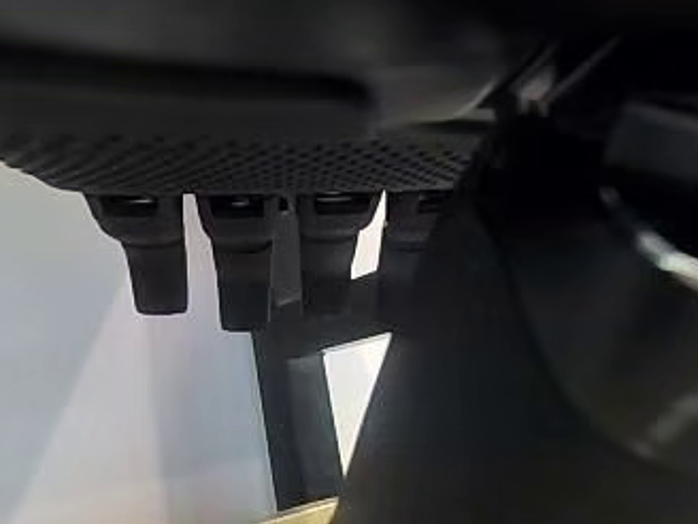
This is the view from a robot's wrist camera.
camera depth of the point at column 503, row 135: 67 mm.
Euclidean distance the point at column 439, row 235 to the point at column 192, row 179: 38 mm.
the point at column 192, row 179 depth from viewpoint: 90 mm.
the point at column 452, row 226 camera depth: 69 mm.
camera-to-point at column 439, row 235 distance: 71 mm.
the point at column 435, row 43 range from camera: 58 mm.
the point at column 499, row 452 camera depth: 63 mm.
